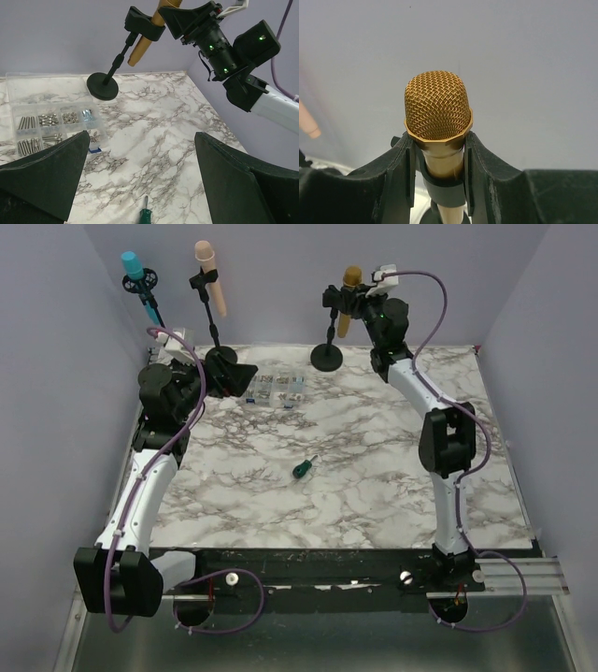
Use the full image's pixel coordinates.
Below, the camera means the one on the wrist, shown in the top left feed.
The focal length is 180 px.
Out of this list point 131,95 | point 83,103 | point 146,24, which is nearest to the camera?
point 146,24

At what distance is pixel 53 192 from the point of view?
0.309 feet

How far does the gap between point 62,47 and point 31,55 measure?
82 mm

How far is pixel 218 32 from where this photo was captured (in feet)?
1.237

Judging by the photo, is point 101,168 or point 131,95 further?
point 131,95

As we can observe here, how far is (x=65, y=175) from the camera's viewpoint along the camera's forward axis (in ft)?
0.353

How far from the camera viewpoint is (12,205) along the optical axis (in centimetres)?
6.6

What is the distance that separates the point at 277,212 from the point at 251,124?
33.97 inches

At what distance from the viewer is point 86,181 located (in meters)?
0.431

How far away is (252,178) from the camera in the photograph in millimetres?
68

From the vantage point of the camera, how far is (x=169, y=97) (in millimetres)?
787

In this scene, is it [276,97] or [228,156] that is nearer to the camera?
[228,156]

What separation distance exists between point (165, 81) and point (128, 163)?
0.464 m

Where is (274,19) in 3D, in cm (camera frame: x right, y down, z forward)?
(47.5, -36.4, 69.8)

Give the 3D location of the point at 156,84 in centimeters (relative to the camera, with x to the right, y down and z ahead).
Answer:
(2.4, -13.1, 79.9)

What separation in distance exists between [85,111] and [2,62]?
236 millimetres

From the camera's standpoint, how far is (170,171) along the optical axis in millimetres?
560
